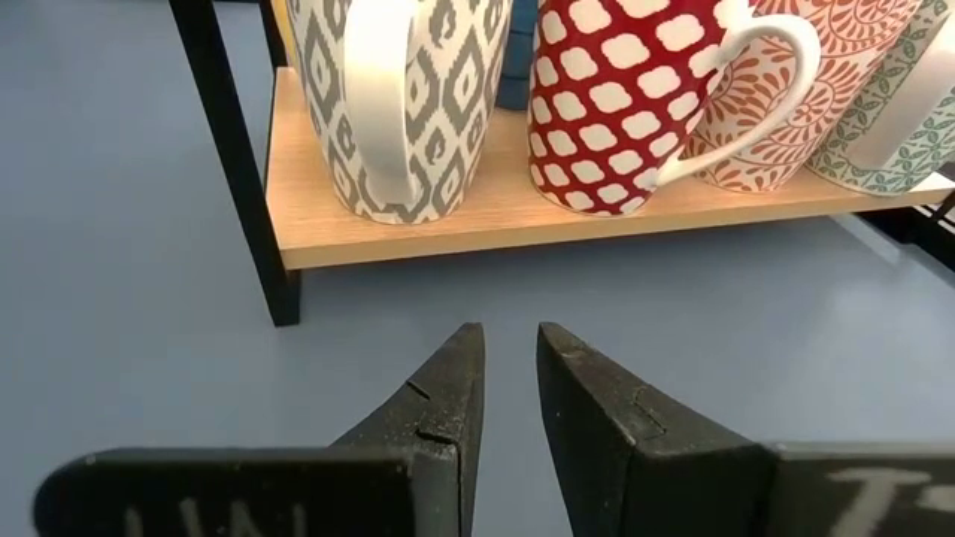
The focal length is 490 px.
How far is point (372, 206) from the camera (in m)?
0.21
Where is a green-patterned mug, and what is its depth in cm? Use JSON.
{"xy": [887, 146], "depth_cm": 24.6}
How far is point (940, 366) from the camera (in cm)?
24.4
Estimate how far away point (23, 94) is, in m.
0.37
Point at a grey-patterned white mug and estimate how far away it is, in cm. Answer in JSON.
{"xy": [399, 57], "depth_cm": 14.5}
